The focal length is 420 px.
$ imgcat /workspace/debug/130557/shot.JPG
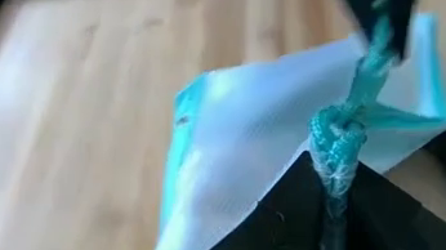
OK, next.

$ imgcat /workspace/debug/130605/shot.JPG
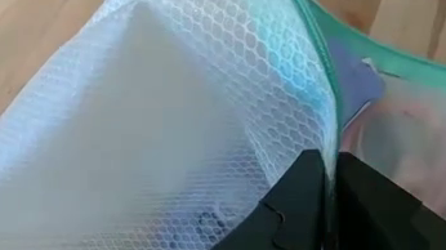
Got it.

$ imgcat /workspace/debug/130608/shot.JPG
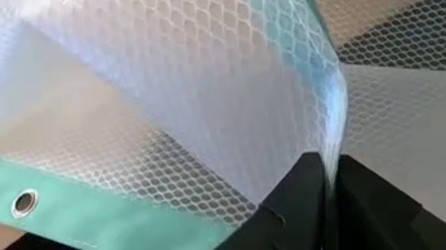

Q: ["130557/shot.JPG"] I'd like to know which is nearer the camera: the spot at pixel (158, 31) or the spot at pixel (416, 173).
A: the spot at pixel (416, 173)
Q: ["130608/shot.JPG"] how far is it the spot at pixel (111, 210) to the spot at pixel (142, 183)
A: 19 mm
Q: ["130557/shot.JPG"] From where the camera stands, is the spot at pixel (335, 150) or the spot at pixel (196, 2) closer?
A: the spot at pixel (335, 150)
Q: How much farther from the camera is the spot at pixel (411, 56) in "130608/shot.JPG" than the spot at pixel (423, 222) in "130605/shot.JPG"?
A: 124 mm
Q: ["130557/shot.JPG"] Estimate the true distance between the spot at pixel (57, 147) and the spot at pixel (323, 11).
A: 297 mm
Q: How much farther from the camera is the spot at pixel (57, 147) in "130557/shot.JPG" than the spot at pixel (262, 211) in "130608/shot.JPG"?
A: 355 mm
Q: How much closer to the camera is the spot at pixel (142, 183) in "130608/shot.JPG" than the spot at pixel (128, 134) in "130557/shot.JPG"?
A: 202 mm
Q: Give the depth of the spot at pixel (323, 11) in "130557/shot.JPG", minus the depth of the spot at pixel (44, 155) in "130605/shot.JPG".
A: 232 mm
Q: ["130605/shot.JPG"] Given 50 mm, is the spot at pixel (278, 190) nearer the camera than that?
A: no
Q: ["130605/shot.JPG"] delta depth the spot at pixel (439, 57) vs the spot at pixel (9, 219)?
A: 34 mm
